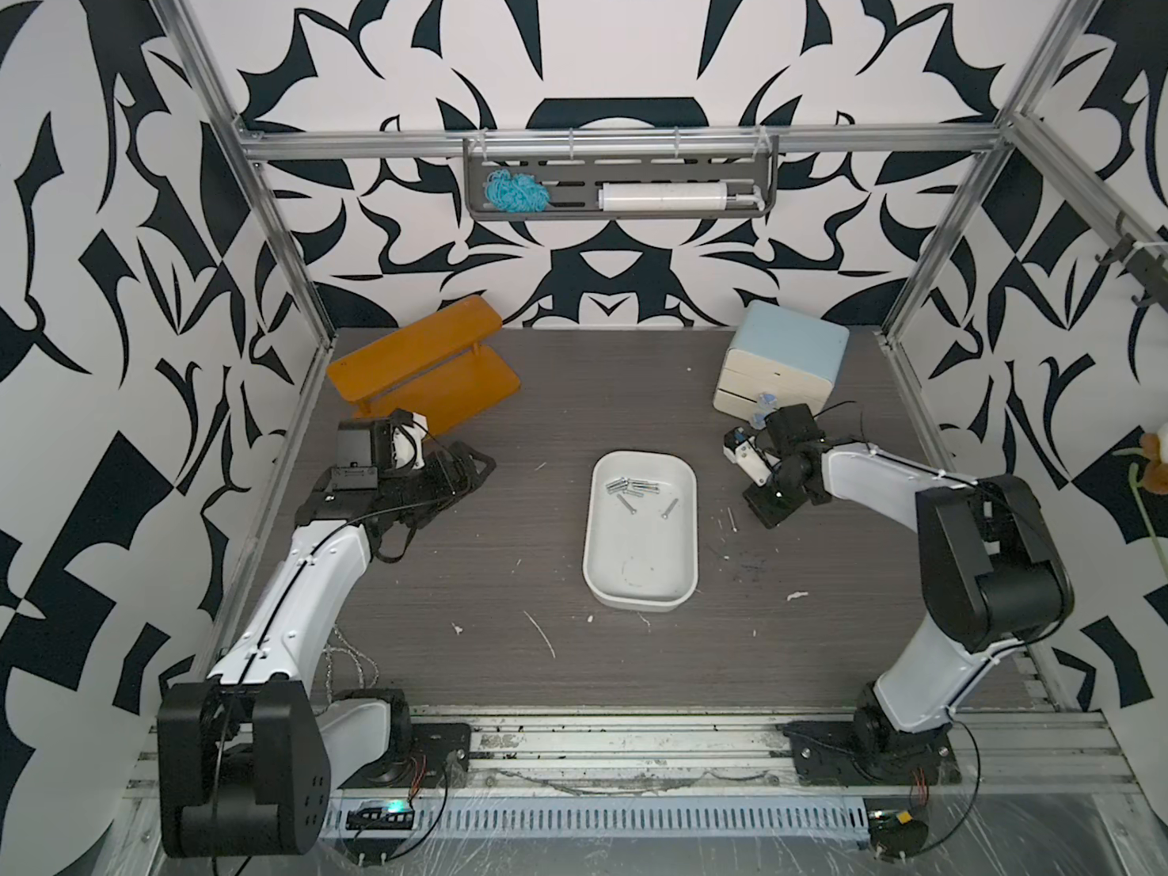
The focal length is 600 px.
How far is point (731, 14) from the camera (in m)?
0.819
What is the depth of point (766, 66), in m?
0.879
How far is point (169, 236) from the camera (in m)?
0.809
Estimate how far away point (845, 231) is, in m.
1.098
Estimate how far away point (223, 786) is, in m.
0.411
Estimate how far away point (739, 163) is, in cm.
98.6
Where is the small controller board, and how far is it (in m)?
(398, 815), 0.733 m
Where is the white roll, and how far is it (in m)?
(614, 196), 0.916 m
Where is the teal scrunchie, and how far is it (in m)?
(518, 192), 0.919 m
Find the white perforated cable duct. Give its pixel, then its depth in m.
(447, 820), 0.711 m
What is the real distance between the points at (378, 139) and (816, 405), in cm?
81.7
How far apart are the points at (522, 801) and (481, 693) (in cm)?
13.5
